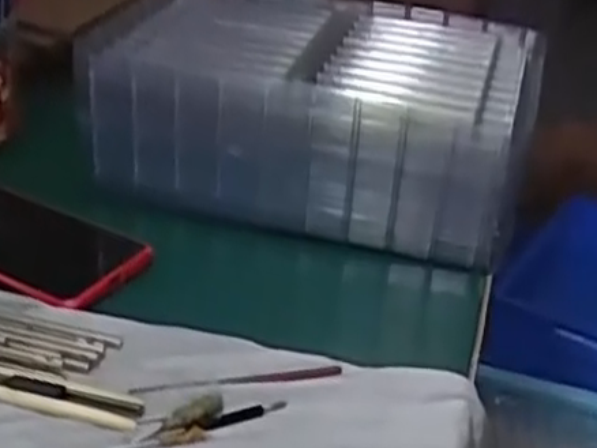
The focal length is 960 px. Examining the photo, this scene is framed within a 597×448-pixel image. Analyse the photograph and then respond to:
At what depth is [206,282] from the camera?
0.606 meters

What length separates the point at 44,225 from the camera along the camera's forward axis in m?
0.629

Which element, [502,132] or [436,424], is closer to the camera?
[436,424]

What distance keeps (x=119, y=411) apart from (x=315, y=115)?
205mm

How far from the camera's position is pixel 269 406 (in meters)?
0.462

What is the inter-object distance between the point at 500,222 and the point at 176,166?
0.199 meters

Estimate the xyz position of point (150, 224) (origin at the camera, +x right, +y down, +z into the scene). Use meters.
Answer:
(-0.093, 0.000, 0.606)

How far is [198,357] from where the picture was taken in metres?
0.492

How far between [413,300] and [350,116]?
11.7 cm

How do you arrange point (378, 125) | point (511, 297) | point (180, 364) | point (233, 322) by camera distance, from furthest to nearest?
point (511, 297), point (233, 322), point (378, 125), point (180, 364)

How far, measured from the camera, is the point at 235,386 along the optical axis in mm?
467

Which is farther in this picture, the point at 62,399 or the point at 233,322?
the point at 233,322

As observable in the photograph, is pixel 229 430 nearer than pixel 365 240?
Yes

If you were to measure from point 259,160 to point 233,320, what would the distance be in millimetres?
109

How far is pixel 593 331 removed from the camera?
1318 millimetres

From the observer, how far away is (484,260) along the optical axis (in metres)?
0.588

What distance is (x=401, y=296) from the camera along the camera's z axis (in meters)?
0.576

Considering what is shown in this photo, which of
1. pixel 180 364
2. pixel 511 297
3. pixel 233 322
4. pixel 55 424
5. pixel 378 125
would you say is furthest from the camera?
pixel 511 297

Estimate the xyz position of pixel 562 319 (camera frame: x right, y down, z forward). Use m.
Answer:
(0.368, 0.133, 1.323)

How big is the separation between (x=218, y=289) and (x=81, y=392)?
16.2 cm

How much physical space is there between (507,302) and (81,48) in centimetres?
87.1

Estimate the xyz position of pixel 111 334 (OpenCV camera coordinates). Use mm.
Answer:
(-97, 57, 497)

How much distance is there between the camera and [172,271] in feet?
1.991
